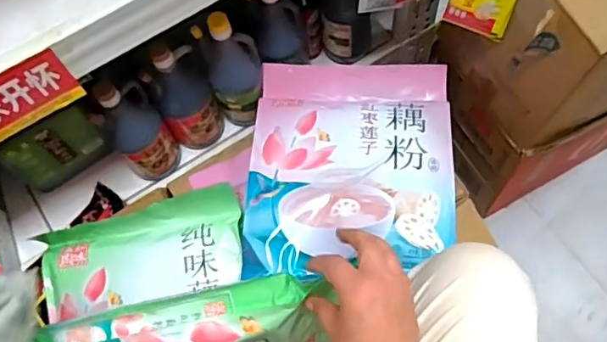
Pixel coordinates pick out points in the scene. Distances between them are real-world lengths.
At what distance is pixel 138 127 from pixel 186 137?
0.084 metres

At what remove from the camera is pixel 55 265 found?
763 mm

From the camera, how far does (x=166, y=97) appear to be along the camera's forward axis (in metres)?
0.809

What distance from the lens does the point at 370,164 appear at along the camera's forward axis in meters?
0.741

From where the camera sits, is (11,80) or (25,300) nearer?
(25,300)

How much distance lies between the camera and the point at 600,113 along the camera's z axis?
698 millimetres

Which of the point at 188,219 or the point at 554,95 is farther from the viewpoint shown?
the point at 188,219

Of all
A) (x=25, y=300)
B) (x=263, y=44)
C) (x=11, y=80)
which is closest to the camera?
(x=25, y=300)

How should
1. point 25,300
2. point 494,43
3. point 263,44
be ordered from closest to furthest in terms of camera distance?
point 25,300
point 494,43
point 263,44

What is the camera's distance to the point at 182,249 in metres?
0.734

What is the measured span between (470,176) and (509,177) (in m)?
0.096

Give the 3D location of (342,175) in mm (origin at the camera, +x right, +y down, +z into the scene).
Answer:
(54, 7, 736)

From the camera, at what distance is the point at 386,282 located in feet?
1.446

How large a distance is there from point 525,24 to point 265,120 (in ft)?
1.186

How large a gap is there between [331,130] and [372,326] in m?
0.399

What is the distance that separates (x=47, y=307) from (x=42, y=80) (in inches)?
13.28

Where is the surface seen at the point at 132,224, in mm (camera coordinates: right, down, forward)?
(-231, 75, 755)

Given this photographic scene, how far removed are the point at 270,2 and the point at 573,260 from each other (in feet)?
2.210

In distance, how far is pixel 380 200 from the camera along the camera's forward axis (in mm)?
715

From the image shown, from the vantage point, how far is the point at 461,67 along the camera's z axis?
31.73 inches

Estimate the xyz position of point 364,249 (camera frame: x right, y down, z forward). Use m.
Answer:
(0.053, 0.068, 0.464)

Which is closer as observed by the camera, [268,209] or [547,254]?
[268,209]

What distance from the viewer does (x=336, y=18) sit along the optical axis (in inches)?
33.42
